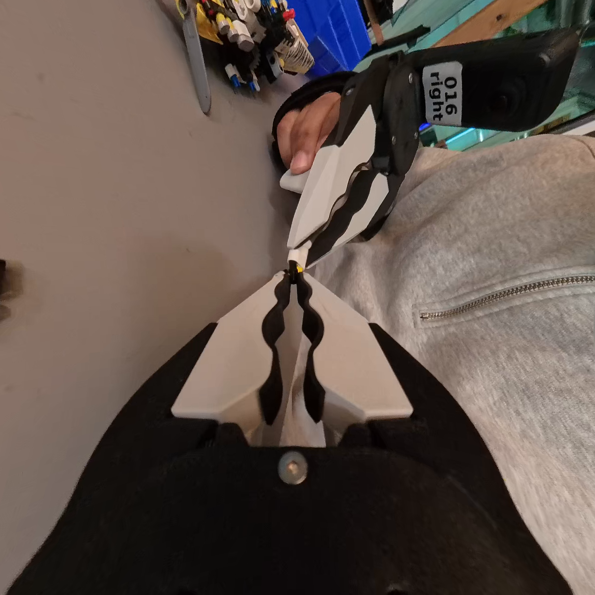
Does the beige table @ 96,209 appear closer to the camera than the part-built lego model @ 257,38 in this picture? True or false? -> true
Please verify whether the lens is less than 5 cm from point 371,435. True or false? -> false
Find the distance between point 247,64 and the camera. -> 21.2 cm
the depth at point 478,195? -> 25.5 cm
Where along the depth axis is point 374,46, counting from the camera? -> 145.8 cm
